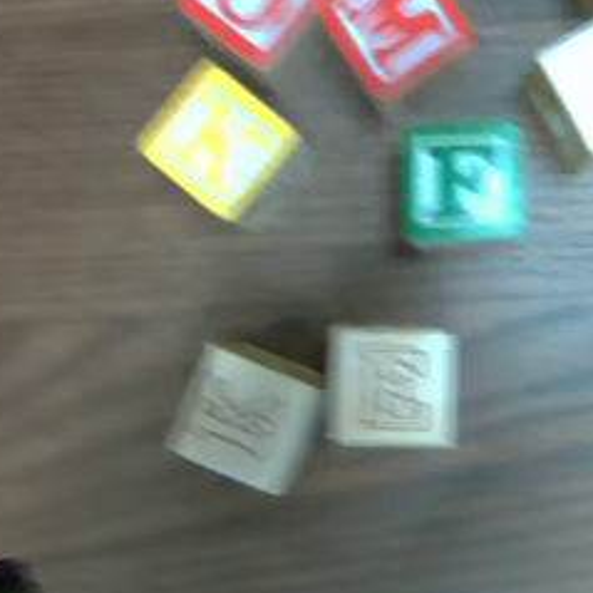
Is the green-print cube at pixel x=462, y=157 too wide to fit between gripper fingers opened all the way to 7cm? (yes/no)
no

Someone wants to drag the green-print cube at pixel x=462, y=157 to the yellow-topped cube at pixel x=219, y=140. Do they drag it right or left in the picture?
left

Quick check: is the yellow-topped cube at pixel x=219, y=140 more than 1.9cm wide? (yes/no)
yes

